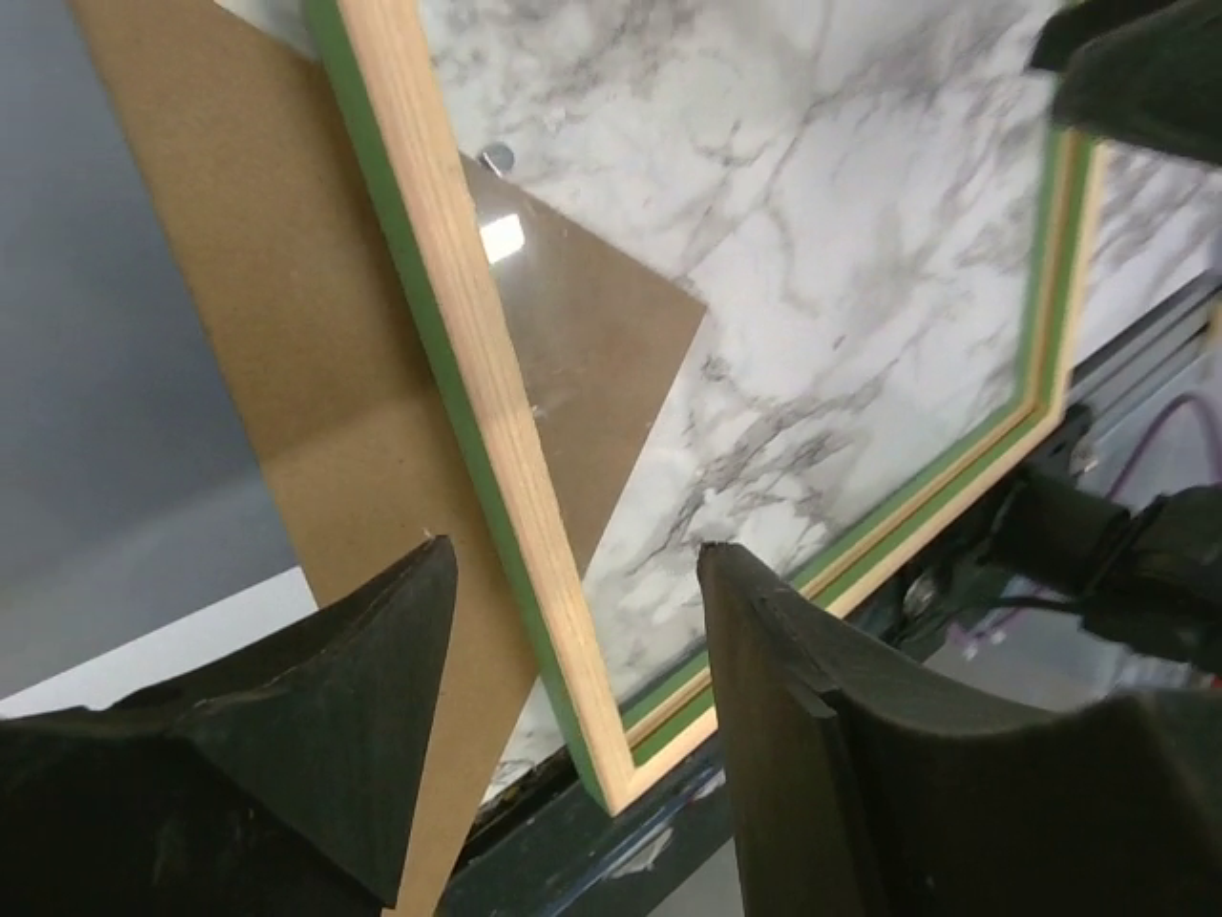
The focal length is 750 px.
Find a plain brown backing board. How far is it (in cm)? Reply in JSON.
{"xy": [231, 123], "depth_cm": 14.8}
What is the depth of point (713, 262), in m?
0.245
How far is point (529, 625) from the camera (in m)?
0.238
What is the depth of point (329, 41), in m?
0.145
